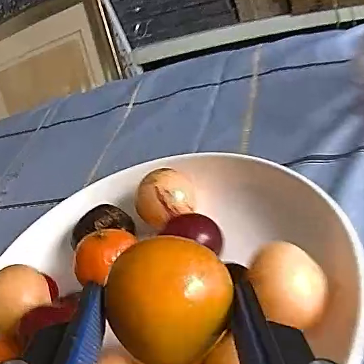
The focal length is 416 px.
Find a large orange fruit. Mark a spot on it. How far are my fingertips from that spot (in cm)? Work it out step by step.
Where the fingertips would meet: pixel (169, 304), depth ≈ 12.9 cm
Large orange fruit: pixel (169, 298), depth ≈ 10.6 cm
Ahead = object depth - fingertip depth = 10.6 - 12.9 = -2.3 cm
Right of the fingertips ≈ 0.0 cm
Down from the fingertips ≈ -0.8 cm
Straight-line distance = √(ahead² + right² + down²) = √((-2.3)² + 0.0² + (-0.8)²) = 2.4 cm
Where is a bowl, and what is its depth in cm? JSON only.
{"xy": [328, 218], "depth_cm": 21.6}
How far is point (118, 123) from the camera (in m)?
0.482
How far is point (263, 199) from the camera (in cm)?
26.4
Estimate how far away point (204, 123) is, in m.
0.410
